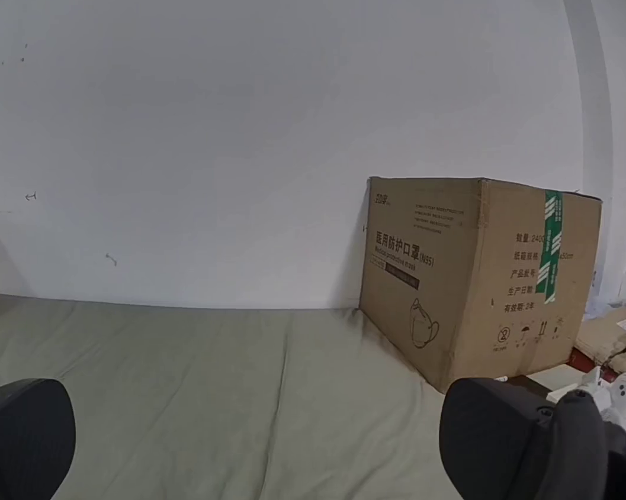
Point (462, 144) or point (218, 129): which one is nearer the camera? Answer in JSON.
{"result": "point (218, 129)"}
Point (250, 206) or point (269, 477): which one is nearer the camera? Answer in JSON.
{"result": "point (269, 477)"}
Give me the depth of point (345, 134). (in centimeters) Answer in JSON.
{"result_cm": 116.9}
